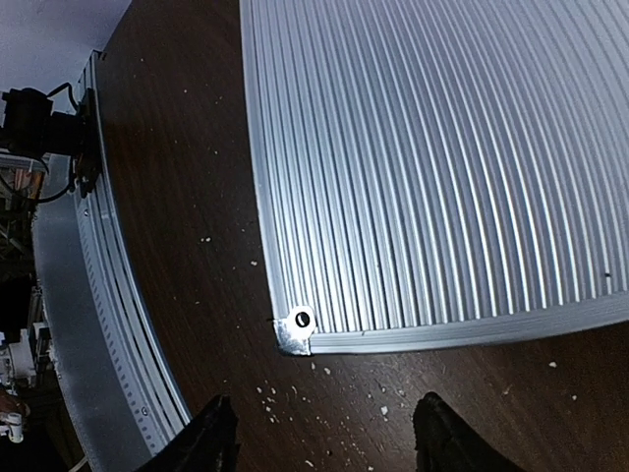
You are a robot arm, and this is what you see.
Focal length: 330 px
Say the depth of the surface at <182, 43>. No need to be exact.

Approx. 29 centimetres.

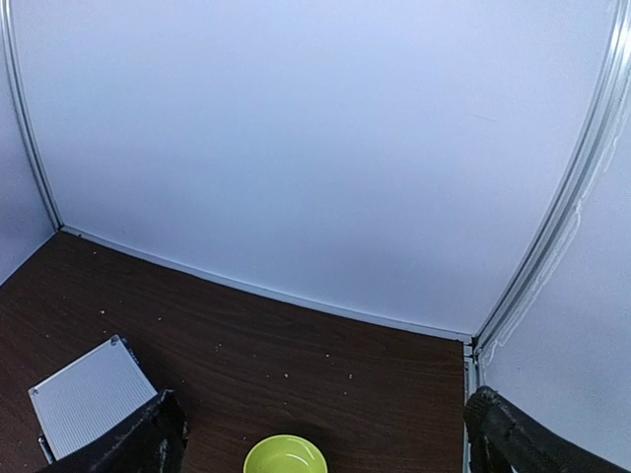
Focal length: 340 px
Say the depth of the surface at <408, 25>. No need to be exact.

Approx. 36 centimetres.

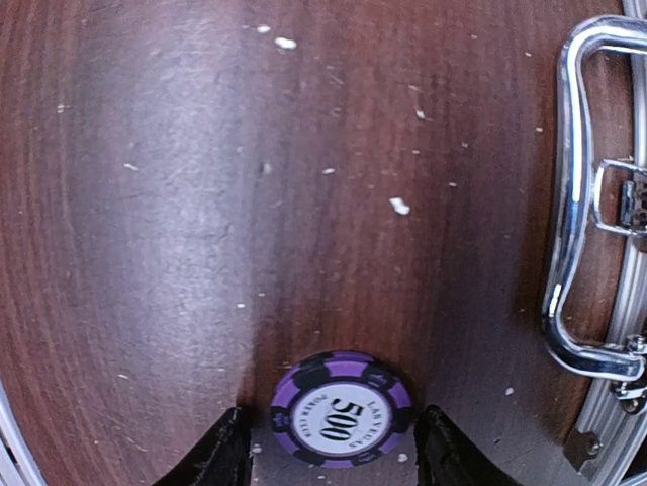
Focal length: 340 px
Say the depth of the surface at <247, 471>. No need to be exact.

Approx. 9 centimetres.

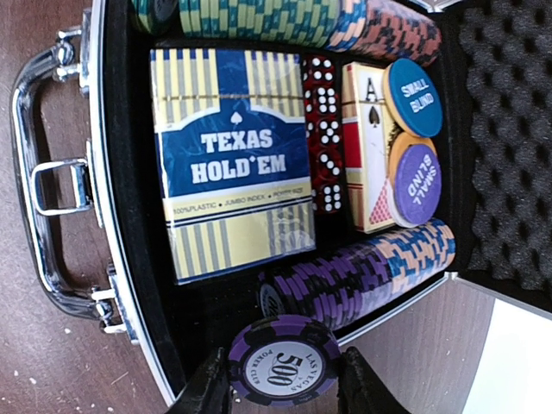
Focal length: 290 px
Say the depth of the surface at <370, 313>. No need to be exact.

Approx. 16 centimetres.

